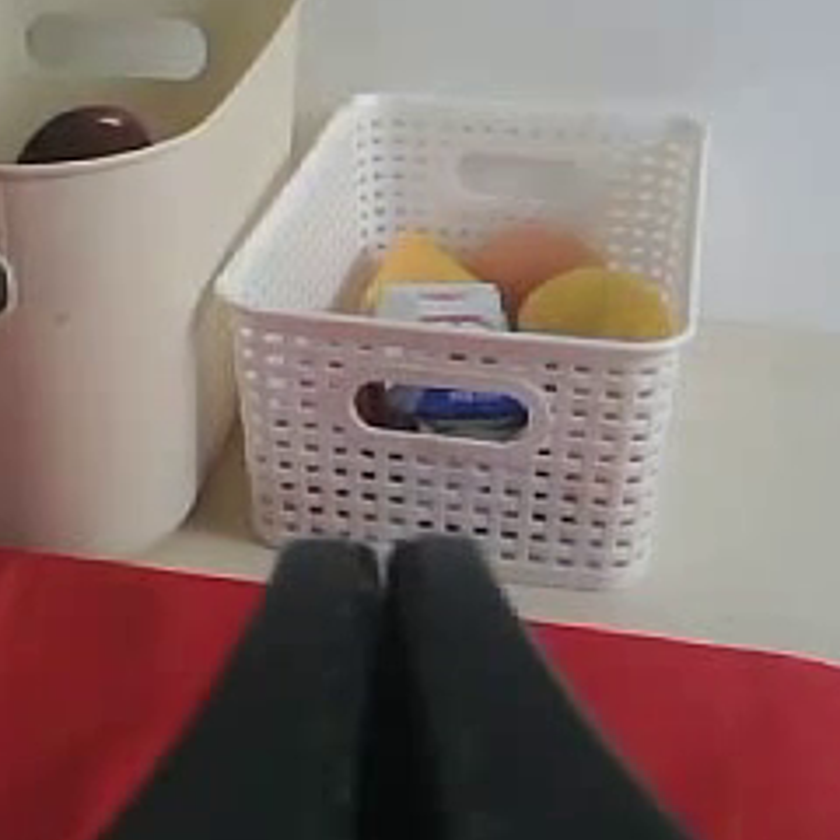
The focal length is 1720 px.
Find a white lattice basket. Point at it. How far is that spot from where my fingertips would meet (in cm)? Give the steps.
Where the fingertips would meet: at (393, 668), depth ≈ 12.0 cm
White lattice basket: at (561, 498), depth ≈ 52.6 cm
Forward = object depth − fingertip depth = 52.6 − 12.0 = 40.6 cm
Right of the fingertips ≈ 5.7 cm
Down from the fingertips ≈ 6.2 cm
Total distance = √(forward² + right² + down²) = √(40.6² + 5.7² + 6.2²) = 41.5 cm
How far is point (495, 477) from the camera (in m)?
0.53
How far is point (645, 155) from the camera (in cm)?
68.5
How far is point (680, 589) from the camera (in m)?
0.54
